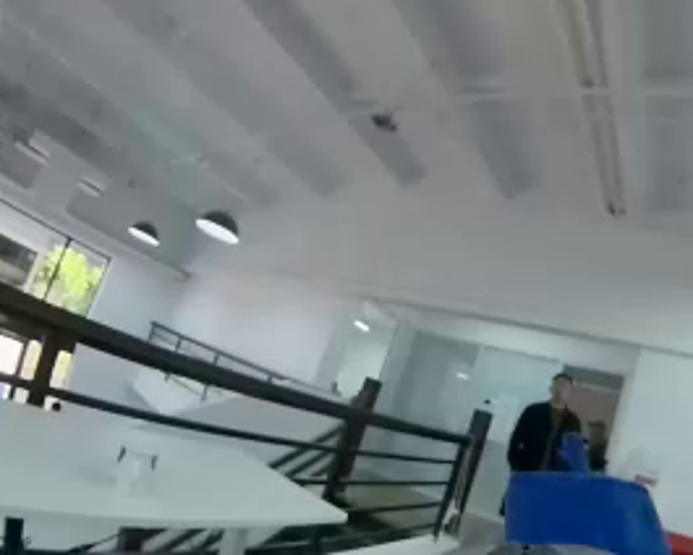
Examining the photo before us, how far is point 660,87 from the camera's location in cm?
214.9

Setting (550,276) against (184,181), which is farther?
(184,181)

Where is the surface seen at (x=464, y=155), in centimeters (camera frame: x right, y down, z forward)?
(126.9, -144.4, 448.1)

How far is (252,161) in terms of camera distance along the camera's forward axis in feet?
20.999

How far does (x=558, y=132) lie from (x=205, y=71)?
13.642ft

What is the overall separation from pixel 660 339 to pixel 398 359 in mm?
4550

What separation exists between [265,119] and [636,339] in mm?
5162

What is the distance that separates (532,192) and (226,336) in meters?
5.337

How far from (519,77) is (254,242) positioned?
17.153 ft

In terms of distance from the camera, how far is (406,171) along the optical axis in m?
5.217

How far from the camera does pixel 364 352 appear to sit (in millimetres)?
6539

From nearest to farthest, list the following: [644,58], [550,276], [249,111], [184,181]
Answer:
[644,58] < [550,276] < [249,111] < [184,181]

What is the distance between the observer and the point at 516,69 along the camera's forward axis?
3.008 metres

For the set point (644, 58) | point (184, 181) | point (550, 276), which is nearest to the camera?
point (644, 58)

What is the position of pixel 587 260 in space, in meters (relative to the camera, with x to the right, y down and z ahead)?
(2.316, -0.249, 3.445)

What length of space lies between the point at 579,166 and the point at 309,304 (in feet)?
13.061

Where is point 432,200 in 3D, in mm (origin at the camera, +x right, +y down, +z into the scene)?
(1056, -1013, 5115)

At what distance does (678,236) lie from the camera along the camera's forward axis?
291.8cm

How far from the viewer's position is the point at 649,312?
110.95 inches

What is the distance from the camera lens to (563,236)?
146.82 inches

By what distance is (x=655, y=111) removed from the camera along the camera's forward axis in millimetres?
2372

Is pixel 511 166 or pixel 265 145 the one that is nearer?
pixel 511 166

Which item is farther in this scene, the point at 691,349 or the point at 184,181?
the point at 184,181
